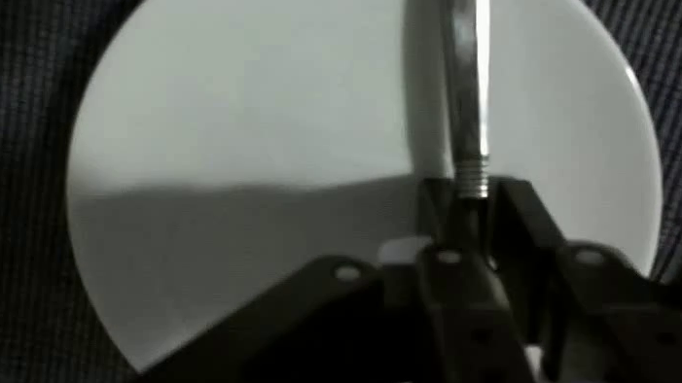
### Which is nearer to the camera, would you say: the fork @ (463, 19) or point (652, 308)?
Point (652, 308) is the nearer one.

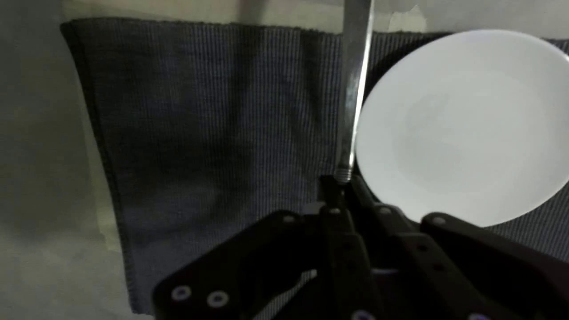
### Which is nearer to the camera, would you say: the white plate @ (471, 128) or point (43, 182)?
The white plate @ (471, 128) is the nearer one.

